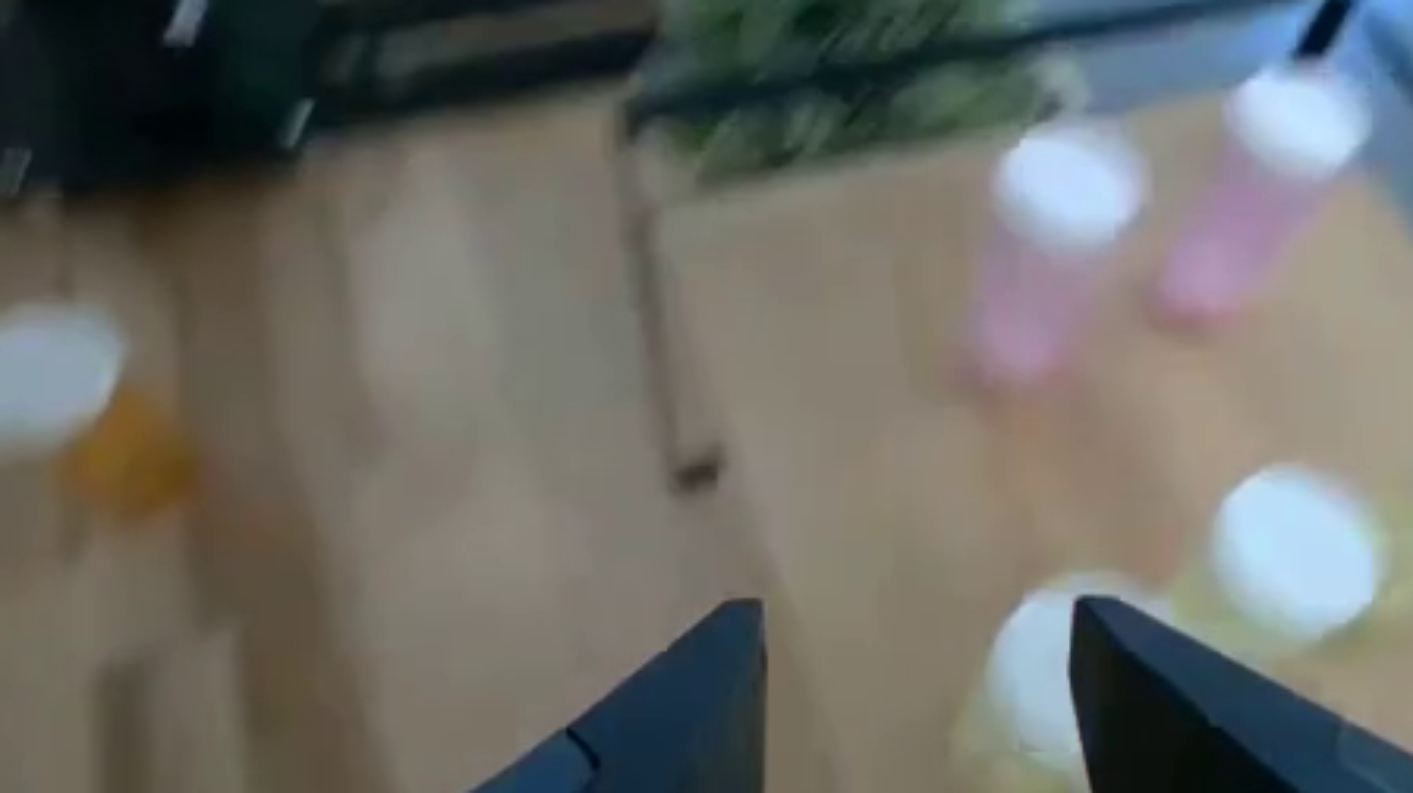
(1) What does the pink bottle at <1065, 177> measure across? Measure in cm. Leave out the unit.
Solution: 2.5
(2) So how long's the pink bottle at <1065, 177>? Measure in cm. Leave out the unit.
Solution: 6.0
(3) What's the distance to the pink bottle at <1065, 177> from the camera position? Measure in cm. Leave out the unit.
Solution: 19.2
